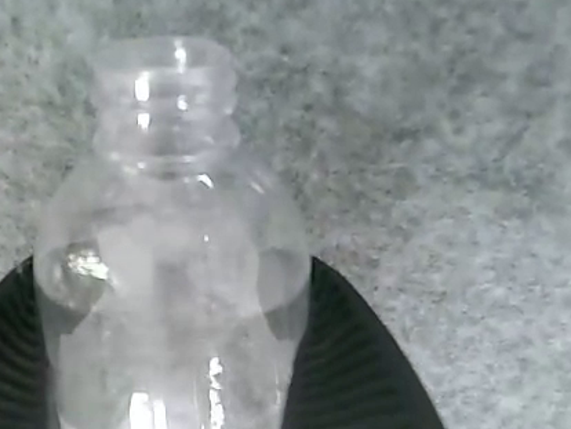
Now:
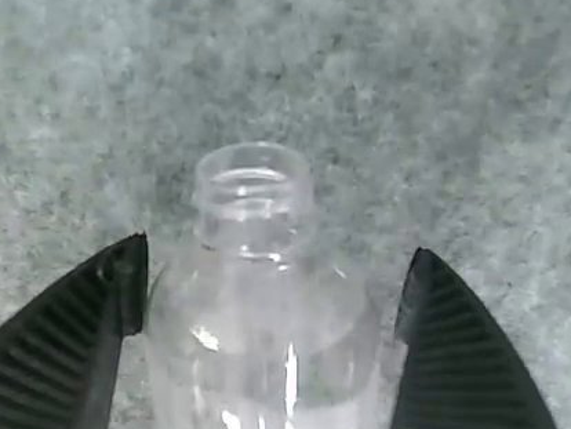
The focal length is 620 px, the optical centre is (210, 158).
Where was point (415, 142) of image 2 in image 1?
out of view
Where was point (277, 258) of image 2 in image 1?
moved
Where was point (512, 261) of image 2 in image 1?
[533, 85]
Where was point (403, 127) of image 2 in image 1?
out of view
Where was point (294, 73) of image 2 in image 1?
out of view
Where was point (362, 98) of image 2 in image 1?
out of view
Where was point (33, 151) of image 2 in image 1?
out of view
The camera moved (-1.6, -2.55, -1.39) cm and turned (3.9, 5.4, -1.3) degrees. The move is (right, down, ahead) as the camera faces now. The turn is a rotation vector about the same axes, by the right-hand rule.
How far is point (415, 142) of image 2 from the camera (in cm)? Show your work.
Same point in image 1: out of view, so can't triangulate
Estimated depth ≈ 12.0 cm
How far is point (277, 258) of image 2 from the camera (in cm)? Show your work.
Same point in image 1: it moved, so can't triangulate
Estimated depth ≈ 12.2 cm
